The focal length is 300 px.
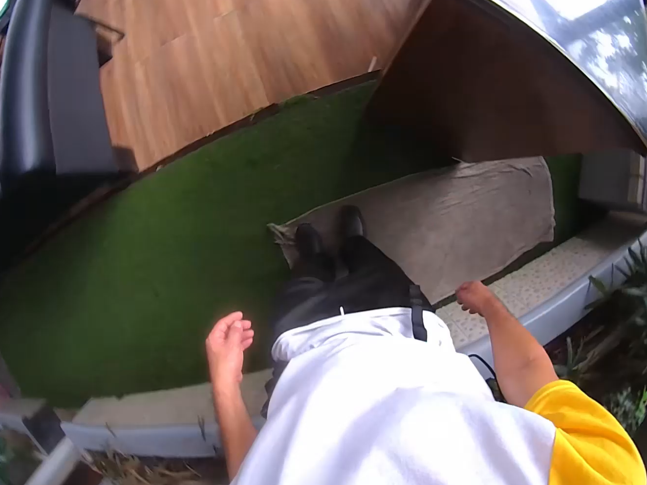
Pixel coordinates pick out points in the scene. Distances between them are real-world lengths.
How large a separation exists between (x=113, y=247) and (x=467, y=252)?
174.2 cm

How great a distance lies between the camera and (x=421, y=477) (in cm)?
16.0

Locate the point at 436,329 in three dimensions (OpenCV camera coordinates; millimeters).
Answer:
(194, 153, 482)

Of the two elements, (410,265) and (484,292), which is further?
(410,265)

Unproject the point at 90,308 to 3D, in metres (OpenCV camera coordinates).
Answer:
(-1.382, 0.415, 1.364)

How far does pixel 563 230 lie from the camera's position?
131.4 cm

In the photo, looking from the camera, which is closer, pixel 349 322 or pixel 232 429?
pixel 232 429

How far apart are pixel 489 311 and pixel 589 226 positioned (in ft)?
4.800

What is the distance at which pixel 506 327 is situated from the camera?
43.0cm

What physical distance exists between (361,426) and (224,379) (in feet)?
0.870

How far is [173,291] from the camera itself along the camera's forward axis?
132.9cm

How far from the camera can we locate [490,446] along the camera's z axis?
6.44 inches

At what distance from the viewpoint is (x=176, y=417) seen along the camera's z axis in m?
1.198

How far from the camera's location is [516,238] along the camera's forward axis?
1.320 meters

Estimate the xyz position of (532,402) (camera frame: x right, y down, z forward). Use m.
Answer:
(0.214, 0.174, 0.227)

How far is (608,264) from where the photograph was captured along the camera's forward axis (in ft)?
2.769

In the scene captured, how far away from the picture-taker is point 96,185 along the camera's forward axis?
3.830 ft

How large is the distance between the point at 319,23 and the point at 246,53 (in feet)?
1.180

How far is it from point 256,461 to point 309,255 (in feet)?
3.381

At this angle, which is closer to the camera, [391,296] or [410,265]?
[391,296]

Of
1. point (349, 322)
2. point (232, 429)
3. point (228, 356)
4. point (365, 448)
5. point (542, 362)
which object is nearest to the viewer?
point (365, 448)

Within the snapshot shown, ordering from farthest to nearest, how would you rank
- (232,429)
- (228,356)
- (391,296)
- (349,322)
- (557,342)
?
(557,342)
(391,296)
(349,322)
(228,356)
(232,429)

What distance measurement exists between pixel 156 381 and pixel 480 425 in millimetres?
1788
